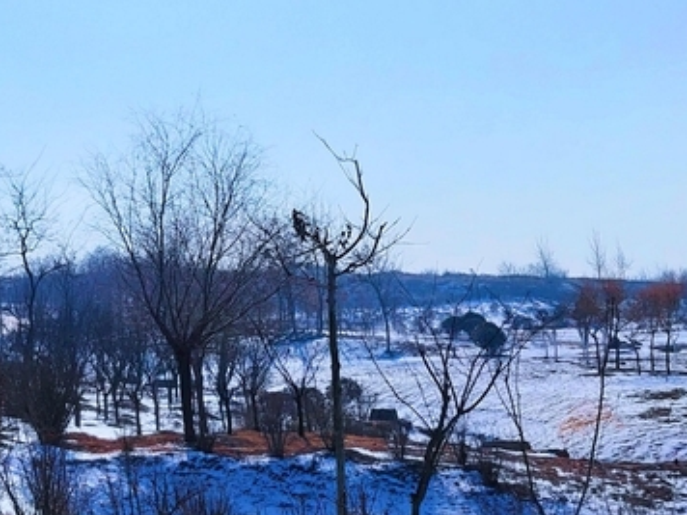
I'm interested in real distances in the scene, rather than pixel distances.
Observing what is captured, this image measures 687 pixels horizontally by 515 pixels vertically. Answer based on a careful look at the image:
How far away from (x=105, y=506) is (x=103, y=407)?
22.0 metres

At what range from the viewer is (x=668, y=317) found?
56.2 meters

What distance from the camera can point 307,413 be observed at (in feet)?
92.0

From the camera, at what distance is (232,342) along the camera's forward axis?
30619 mm

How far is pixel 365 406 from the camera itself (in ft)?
122

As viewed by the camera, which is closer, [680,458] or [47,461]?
[47,461]

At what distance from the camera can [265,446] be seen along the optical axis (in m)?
24.3

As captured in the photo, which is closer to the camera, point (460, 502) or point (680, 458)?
point (460, 502)

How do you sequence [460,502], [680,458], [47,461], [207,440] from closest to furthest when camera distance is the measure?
[47,461], [460,502], [207,440], [680,458]

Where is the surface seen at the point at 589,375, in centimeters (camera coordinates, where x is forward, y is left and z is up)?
(4950, -1147, -557)

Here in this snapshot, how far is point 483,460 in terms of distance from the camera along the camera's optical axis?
70.4ft

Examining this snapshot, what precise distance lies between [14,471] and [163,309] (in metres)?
11.1

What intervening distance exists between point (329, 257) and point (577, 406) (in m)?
32.3

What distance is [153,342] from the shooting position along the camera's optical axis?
34.8 metres

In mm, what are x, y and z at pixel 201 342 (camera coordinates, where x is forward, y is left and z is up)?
(26737, 3749, -2232)

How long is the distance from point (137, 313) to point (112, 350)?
14.0 feet

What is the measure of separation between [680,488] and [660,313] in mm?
37780

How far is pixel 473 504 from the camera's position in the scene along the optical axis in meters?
20.0

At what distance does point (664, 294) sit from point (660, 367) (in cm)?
789

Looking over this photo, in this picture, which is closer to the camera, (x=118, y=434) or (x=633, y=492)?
(x=633, y=492)

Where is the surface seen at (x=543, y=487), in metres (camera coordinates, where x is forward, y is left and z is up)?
(21.11, -3.98, -4.64)

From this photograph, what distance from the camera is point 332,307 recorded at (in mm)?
9328

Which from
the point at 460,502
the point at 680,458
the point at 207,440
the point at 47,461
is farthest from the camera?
the point at 680,458
